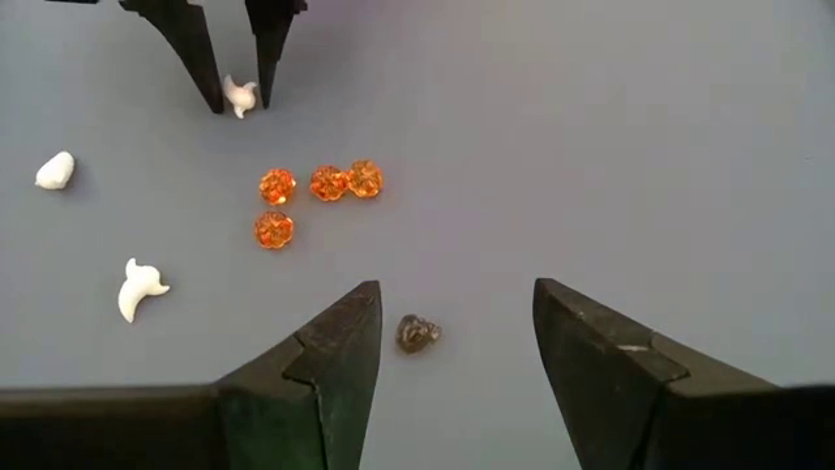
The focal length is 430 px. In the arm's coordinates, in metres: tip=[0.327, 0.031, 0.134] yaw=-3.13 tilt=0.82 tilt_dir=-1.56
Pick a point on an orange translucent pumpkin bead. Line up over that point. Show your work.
Orange translucent pumpkin bead: pixel (274, 223)
Spot straight below the gripper: (434, 381)
Offset right in the image ~ -0.095 m
Offset up in the image ~ 0.088 m
Image right, in the arm's axes = (cos(yaw), sin(yaw)) = (cos(-3.13), sin(-3.13)) = (-1.000, -0.012)
Image up, in the arm's axes = (-sin(yaw), cos(yaw)) = (0.012, -1.000)
Move = offset right * image right + offset up * image up = -0.095 * (-1.000, -0.012) + 0.088 * (0.012, -1.000) = (0.096, -0.087) m
New position = tip + move = (0.327, 0.031) + (0.096, -0.087) = (0.423, -0.056) m
Distance to move = sqrt(0.096**2 + (-0.087)**2) = 0.130 m
Lined up before the move (within 0.02 m)? 0.130 >= 0.02, so no
